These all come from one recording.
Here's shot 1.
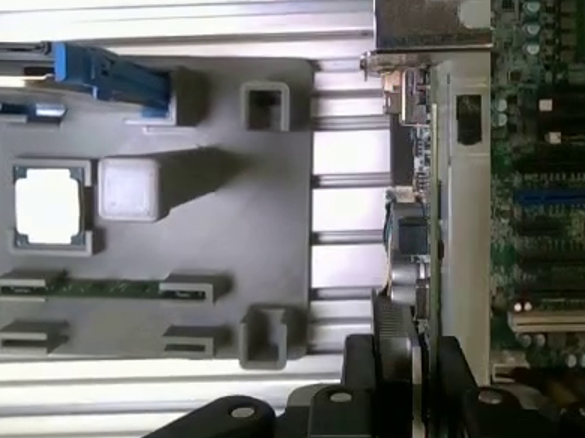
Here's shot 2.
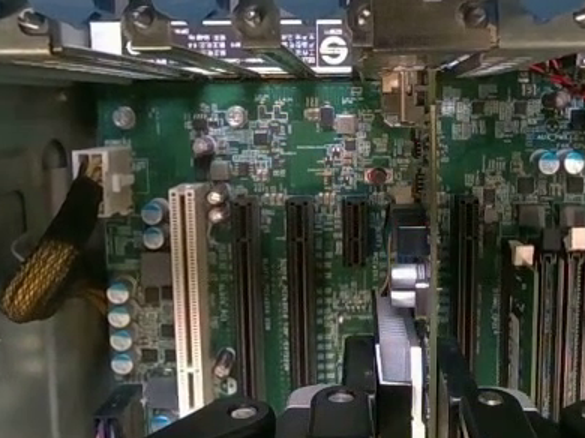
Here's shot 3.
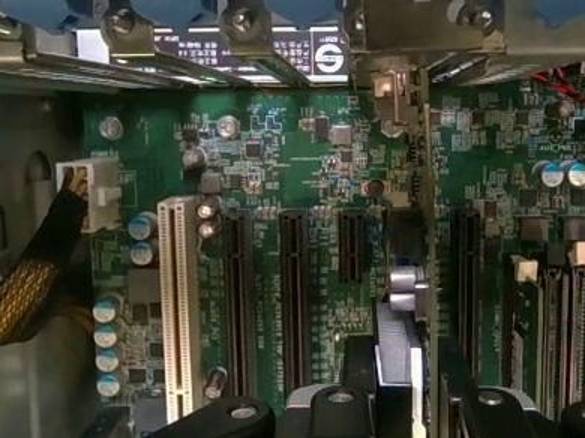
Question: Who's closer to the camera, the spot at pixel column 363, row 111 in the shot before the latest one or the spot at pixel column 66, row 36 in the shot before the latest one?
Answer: spot at pixel column 66, row 36 in the shot before the latest one

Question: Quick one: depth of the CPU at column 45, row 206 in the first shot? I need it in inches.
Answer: 16.1

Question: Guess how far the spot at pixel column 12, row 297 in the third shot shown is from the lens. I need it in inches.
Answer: 6.1

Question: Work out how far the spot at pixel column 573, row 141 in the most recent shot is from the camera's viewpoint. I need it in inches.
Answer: 7.9

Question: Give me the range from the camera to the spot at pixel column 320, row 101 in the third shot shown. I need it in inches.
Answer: 8.2

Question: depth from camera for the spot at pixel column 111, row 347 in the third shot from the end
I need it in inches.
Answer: 16.8

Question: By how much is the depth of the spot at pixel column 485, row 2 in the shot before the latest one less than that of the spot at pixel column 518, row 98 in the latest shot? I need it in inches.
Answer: 3.9

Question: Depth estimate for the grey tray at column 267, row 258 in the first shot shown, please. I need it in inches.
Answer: 16.2

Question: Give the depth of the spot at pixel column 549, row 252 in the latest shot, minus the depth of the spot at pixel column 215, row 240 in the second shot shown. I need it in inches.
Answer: -1.3

